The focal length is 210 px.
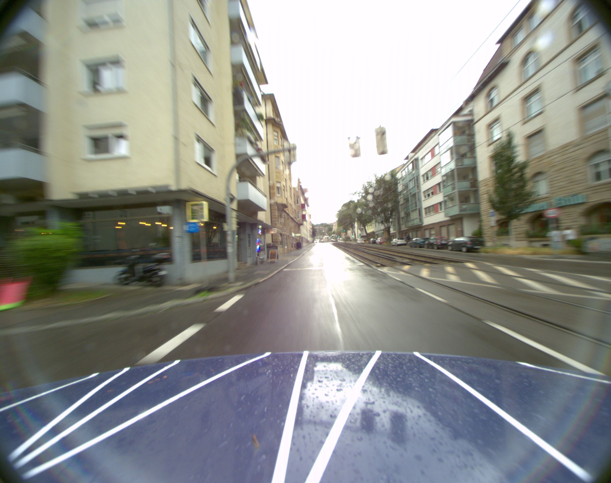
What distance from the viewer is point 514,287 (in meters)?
6.72

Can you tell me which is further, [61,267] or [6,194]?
[6,194]

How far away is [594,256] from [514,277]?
869cm

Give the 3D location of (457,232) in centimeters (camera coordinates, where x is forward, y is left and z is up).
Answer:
(2807, -1979, 145)

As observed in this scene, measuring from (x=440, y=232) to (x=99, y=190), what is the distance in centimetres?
3701

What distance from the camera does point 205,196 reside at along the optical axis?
1018cm

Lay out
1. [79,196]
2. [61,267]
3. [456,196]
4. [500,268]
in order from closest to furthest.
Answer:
[61,267] → [79,196] → [500,268] → [456,196]

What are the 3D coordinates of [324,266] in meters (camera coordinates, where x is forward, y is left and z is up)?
(16.82, -1.44, -1.75)

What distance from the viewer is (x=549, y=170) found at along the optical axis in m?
16.3

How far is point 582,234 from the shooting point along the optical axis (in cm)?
1447

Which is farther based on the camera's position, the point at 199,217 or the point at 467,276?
the point at 467,276

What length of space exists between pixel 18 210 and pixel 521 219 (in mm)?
31769

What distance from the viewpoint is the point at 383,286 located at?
325 inches

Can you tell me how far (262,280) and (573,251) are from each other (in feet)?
57.5

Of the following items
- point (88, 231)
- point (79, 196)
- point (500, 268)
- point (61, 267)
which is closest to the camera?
point (61, 267)

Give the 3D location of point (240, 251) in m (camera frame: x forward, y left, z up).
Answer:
(15.43, 4.78, -0.51)

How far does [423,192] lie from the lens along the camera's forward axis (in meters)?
36.7

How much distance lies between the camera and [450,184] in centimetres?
2929

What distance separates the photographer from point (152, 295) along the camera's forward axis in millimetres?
7359

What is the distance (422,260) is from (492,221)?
7956 millimetres

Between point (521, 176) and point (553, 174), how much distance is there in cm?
300

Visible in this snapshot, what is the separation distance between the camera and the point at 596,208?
46.1 ft

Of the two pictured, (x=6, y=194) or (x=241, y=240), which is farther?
(x=241, y=240)
